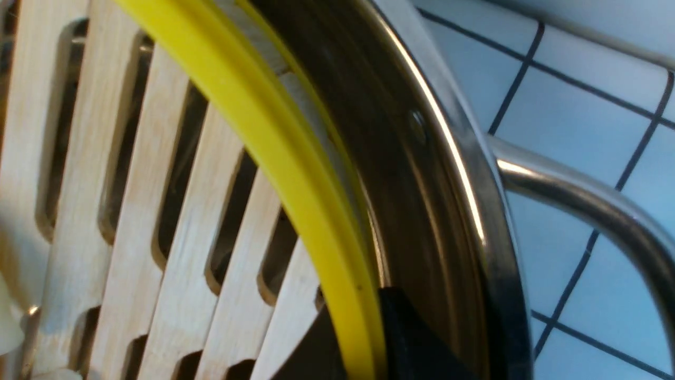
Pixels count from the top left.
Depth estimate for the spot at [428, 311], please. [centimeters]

11.0 cm

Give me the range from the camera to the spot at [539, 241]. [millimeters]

157 mm

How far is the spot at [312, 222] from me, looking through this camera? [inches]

2.7 in

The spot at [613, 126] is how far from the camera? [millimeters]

154 mm

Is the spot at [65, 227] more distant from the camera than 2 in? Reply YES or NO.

YES

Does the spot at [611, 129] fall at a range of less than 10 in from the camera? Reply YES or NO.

YES

